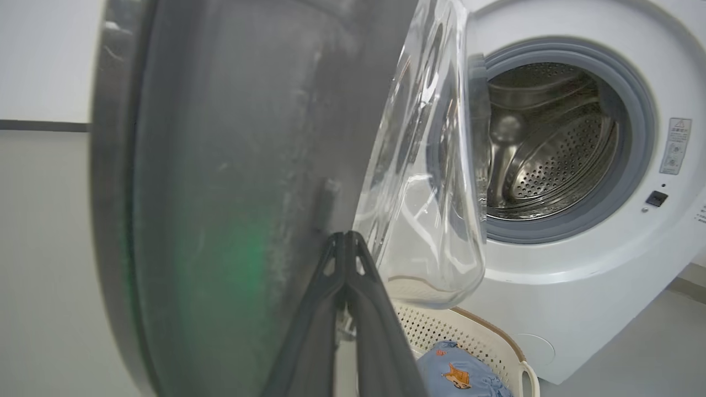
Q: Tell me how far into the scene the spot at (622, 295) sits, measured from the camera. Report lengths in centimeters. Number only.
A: 44.5
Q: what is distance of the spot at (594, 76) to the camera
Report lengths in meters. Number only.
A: 0.371
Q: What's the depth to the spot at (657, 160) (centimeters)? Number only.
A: 37.5
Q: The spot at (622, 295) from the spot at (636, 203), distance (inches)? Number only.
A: 6.5
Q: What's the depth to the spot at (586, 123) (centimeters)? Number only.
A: 41.1
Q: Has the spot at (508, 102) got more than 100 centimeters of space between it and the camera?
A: no
